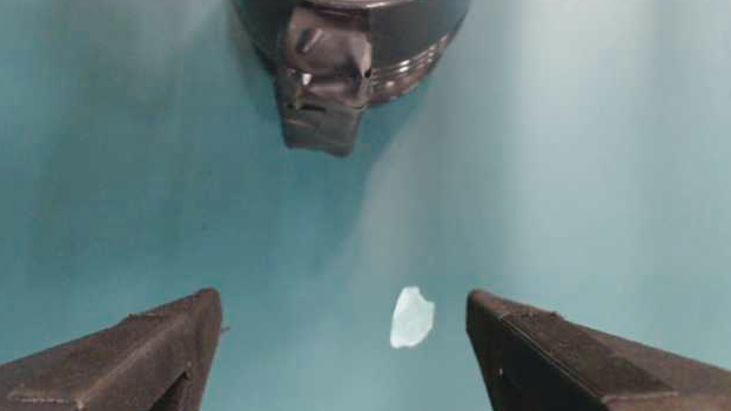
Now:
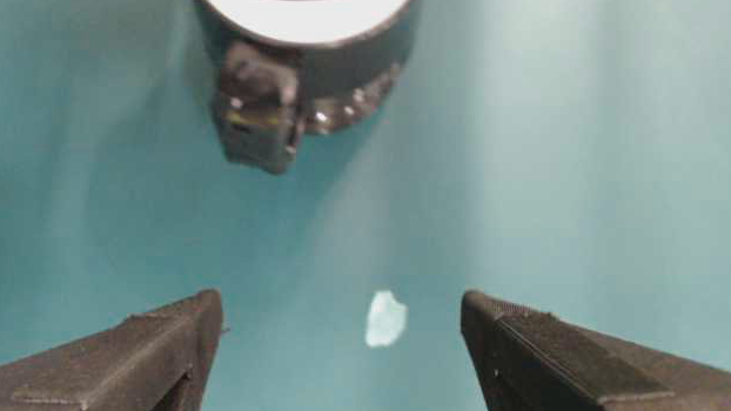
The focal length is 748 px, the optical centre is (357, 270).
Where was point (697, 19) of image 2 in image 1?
out of view
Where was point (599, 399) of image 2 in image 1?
on the gripper
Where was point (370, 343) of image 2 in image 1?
[395, 344]
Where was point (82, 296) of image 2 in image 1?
[81, 287]
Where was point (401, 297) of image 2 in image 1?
[429, 294]
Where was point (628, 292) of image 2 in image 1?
[676, 292]
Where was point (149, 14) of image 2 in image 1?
out of view
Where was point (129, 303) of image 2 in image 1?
[132, 295]
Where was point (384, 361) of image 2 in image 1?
[409, 363]
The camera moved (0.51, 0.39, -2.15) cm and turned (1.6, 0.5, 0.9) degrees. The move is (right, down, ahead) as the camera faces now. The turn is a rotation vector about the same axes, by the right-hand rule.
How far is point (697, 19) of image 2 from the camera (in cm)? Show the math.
Match in image 1: out of view, so can't triangulate
Depth: about 27.6 cm
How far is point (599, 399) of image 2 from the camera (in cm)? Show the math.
Match in image 1: it moves with the camera, so can't triangulate
Depth: about 9.7 cm
